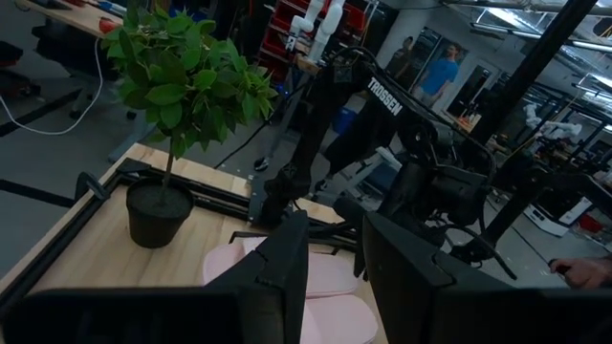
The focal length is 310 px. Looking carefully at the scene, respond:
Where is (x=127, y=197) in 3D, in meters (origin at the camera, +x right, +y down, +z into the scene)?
(-0.330, 0.041, 0.562)

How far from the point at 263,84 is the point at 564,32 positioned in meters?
0.603

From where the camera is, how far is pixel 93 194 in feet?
2.088

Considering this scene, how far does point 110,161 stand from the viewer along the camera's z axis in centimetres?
214.6

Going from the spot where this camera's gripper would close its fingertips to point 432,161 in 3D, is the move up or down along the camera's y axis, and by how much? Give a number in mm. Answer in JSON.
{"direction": "up", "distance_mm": 40}

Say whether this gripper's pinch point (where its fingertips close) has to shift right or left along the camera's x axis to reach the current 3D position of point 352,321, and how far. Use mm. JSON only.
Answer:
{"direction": "right", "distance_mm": 53}

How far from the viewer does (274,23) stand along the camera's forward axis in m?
4.217

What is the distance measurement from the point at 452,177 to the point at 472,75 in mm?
5717

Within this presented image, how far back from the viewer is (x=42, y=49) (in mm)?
2263

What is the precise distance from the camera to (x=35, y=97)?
7.815 ft

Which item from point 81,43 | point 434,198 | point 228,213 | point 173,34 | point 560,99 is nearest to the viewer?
point 173,34

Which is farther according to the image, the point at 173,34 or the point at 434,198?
the point at 434,198

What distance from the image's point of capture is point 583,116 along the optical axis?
4929mm

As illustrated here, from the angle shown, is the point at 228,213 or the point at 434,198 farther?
the point at 228,213

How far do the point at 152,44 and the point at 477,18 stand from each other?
6118 mm

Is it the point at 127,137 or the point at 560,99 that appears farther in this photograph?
the point at 560,99

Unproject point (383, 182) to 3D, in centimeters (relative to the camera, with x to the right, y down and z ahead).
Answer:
(57.7, 6.0, 236.3)

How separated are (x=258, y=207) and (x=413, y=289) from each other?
30.21 inches

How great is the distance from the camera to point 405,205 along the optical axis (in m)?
0.474

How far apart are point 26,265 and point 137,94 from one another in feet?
1.110

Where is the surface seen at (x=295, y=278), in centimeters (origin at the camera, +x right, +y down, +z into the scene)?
(-0.3, 2.5, 7.5)

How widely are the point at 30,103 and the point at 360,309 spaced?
2.934 metres

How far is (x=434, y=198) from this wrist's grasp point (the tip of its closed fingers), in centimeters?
38.7

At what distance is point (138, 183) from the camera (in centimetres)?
60.2

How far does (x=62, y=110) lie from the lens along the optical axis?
2386 mm

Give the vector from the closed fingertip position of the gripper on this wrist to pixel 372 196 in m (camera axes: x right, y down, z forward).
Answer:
(0.489, 0.146, 2.297)

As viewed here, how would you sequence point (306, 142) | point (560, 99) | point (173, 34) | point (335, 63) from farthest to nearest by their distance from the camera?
point (560, 99)
point (306, 142)
point (335, 63)
point (173, 34)
